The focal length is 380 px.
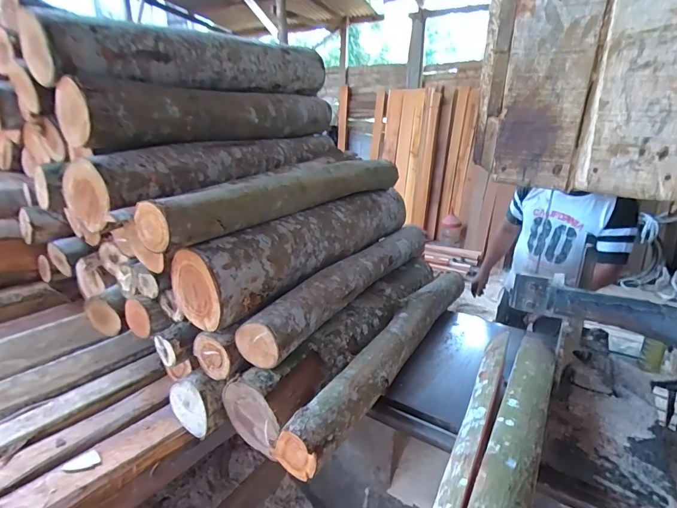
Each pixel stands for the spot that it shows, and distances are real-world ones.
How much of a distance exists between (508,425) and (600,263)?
3.299ft

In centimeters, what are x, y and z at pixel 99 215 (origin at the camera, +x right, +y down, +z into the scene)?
(-63.0, -10.0, 100.1)

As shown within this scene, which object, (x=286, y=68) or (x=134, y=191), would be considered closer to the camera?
(x=134, y=191)

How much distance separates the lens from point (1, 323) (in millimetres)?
1474

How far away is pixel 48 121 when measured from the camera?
3.393 feet

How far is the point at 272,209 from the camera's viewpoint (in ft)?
3.713

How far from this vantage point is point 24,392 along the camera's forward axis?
45.58 inches

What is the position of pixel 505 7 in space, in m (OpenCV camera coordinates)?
(0.245, -0.361, 0.557)

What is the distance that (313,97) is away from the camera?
170.8 cm

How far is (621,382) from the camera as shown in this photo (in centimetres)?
116.9

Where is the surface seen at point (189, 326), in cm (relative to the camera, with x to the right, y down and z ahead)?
(-43.8, 21.2, 111.5)

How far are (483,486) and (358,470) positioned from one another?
29.56 inches

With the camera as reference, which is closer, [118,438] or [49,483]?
[49,483]

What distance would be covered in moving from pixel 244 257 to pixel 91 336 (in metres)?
0.899

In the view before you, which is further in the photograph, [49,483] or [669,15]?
[49,483]

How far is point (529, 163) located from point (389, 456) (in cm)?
101.3

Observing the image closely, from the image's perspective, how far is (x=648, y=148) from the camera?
0.520 metres

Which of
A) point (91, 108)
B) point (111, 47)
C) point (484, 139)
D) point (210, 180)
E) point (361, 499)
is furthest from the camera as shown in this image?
point (361, 499)

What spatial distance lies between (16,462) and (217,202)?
0.842m

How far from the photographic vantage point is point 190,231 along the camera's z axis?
0.900 meters

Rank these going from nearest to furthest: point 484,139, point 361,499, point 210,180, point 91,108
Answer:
point 484,139, point 91,108, point 210,180, point 361,499

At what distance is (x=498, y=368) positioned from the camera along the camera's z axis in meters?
1.017

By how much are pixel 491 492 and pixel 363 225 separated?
3.283ft
